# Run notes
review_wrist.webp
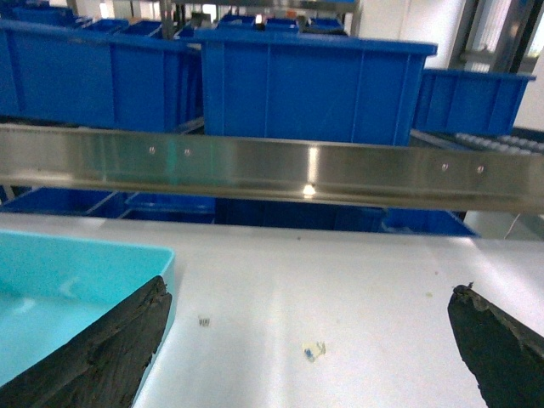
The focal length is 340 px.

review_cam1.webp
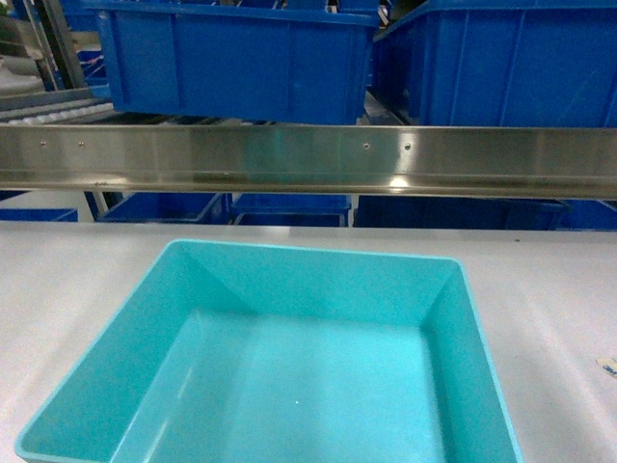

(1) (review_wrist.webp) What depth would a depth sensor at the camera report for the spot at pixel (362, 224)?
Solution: 95.6 centimetres
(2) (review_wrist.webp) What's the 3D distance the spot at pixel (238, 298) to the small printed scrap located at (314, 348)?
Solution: 12.8 centimetres
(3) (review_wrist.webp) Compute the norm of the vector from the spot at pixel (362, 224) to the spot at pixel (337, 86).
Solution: 51.6 centimetres
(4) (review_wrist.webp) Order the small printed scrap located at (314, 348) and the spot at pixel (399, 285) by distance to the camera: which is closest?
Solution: the small printed scrap located at (314, 348)
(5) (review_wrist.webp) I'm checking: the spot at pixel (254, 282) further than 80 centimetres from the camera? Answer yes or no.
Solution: no
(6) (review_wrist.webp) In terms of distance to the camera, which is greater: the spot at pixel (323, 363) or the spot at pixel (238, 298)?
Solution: the spot at pixel (238, 298)
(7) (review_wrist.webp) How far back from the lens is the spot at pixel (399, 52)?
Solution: 49.3 centimetres
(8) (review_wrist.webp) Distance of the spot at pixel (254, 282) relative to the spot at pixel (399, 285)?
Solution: 22.4 centimetres
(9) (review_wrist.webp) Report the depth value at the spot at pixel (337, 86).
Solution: 51.7 centimetres
